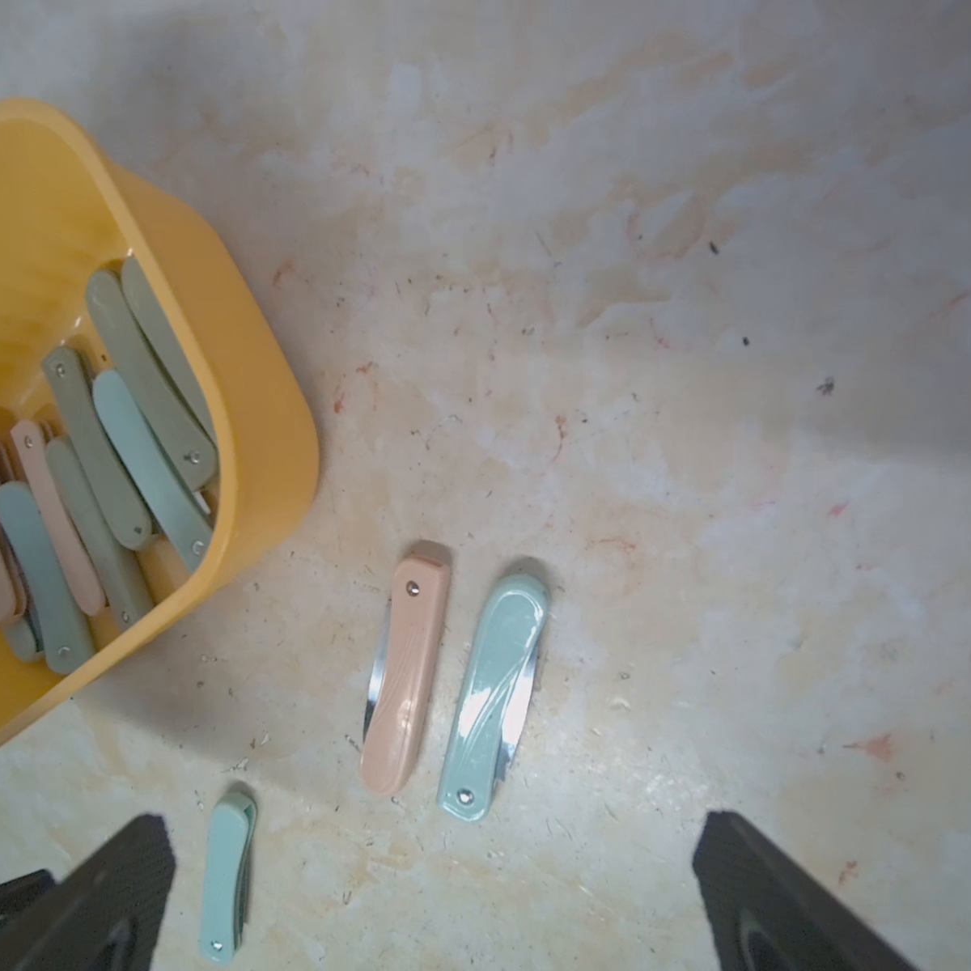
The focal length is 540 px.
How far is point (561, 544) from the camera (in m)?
0.19
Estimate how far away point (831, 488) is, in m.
0.16
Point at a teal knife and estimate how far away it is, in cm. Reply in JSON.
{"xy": [501, 669], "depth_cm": 20.0}
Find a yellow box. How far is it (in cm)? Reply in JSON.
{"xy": [31, 214], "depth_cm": 20.2}
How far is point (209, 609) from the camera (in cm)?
26.2
